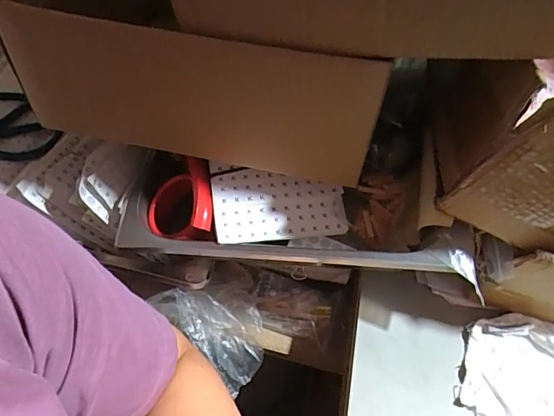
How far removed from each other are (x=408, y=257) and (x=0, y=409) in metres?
0.29

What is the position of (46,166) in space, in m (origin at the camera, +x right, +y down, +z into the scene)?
(-0.256, -0.046, 0.472)

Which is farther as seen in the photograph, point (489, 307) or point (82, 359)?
point (489, 307)

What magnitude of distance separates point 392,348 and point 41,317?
0.31m

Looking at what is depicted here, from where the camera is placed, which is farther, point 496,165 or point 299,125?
point 299,125

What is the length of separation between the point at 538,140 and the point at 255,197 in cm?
23.4

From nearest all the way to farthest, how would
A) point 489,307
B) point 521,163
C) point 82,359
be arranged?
point 82,359 → point 521,163 → point 489,307

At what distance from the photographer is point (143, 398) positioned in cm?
29.1

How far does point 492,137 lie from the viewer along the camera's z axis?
0.30m

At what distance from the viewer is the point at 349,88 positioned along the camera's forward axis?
31.9 cm

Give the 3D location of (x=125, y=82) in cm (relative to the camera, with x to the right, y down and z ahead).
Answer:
(-11.0, -9.2, 30.9)

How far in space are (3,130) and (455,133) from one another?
504 mm

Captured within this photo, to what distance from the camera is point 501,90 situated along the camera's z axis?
30.2cm

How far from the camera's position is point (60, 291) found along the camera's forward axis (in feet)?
0.71

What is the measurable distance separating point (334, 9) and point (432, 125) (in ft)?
0.52

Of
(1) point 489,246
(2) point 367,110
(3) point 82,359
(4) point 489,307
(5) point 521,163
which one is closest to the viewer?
(3) point 82,359

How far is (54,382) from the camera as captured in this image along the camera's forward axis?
8.46 inches

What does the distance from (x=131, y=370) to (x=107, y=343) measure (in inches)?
1.31

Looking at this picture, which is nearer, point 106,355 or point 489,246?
point 106,355

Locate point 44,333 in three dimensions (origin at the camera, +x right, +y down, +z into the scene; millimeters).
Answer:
(-112, 60, 204)

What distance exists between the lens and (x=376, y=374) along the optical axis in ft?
1.25

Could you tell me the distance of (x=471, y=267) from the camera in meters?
0.35

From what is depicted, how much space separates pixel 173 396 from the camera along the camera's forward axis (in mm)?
314
